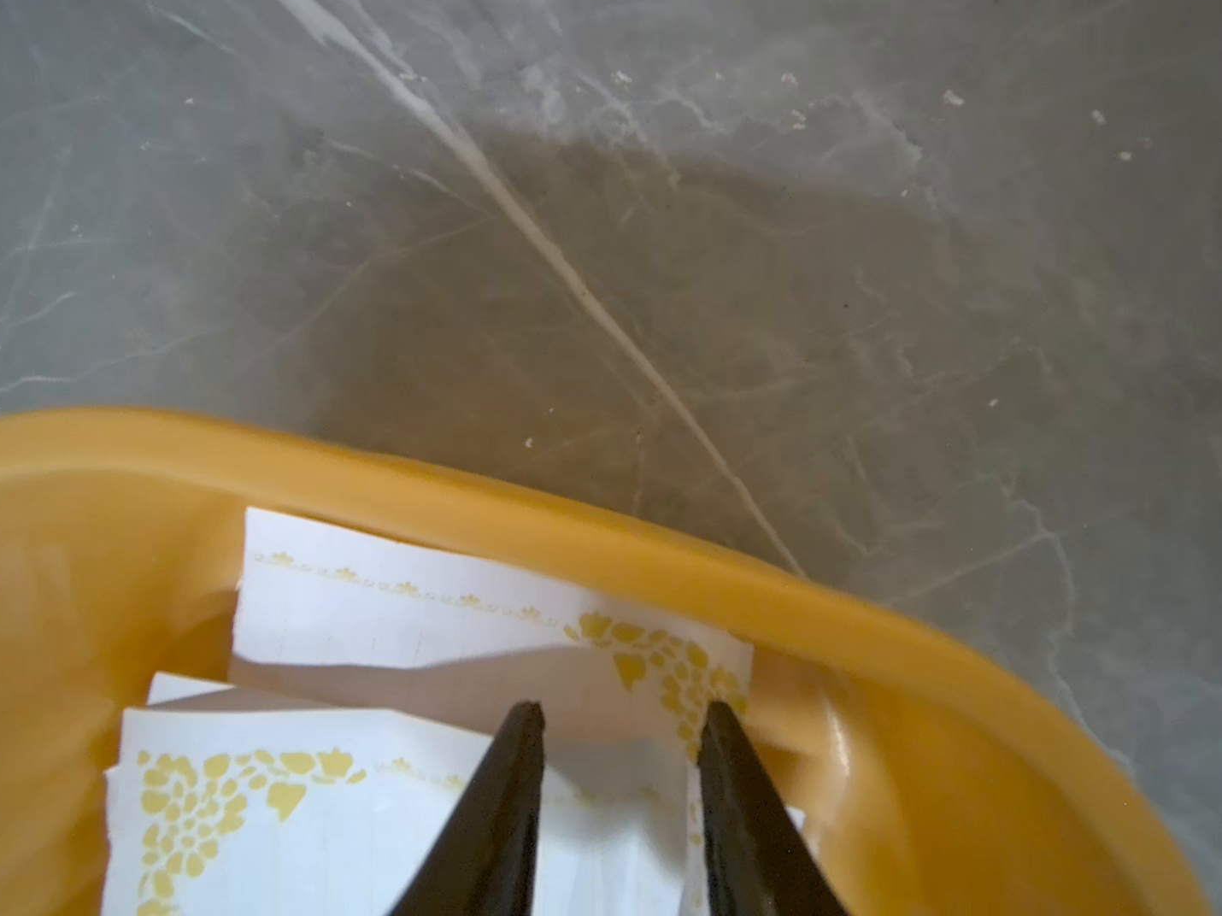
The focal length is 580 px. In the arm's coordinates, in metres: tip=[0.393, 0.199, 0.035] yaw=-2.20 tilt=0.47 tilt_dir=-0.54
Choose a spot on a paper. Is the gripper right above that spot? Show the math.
Paper: pixel (261, 811)
Where the gripper would land: (613, 707)
Gap right in the image: about -0.061 m
Gap up in the image: about -0.016 m
Image right, in the arm's axes = (cos(yaw), sin(yaw)) = (cos(-2.20), sin(-2.20)) = (-0.589, -0.808)
Image up, in the arm's axes = (-sin(yaw), cos(yaw)) = (0.808, -0.589)
Move = gap right * image right + gap up * image up = -0.061 * (-0.589, -0.808) + (-0.016) * (0.808, -0.589) = (0.023, 0.059) m
Goal = tip + move = (0.393, 0.199) + (0.023, 0.059) = (0.416, 0.258) m
Length of the move = sqrt(0.023^2 + 0.059^2) = 0.063 m
Lined up (within 0.02 m)? 0.063 >= 0.02, so no
